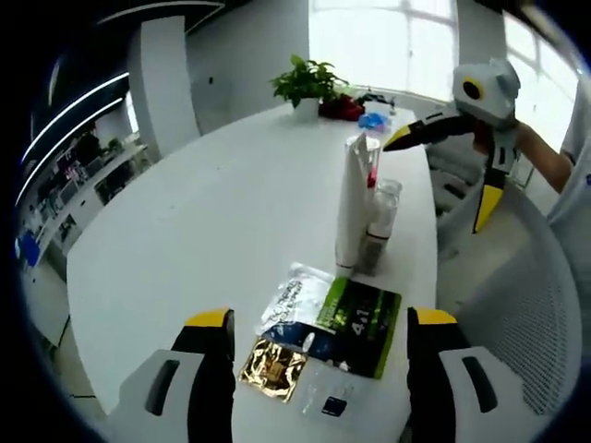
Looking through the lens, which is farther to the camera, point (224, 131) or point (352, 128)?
point (224, 131)

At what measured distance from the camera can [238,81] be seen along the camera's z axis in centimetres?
201.3

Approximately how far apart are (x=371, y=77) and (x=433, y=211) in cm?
212.4

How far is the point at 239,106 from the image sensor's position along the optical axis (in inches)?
90.41

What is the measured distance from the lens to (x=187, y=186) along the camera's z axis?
1.577ft

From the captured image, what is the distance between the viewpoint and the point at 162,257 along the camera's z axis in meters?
0.293

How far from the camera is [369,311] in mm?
220

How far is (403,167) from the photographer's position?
499 mm

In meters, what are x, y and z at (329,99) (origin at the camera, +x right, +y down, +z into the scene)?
(0.081, -0.699, 0.898)

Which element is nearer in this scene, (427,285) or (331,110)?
(427,285)

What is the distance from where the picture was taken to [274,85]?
83.9cm

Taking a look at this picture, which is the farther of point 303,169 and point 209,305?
point 303,169

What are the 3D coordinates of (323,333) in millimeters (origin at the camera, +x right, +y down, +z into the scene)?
(11, 122, 203)

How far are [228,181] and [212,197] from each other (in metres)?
0.073

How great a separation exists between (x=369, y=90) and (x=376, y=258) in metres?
1.665

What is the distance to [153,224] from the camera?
366mm

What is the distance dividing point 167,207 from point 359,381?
557 mm
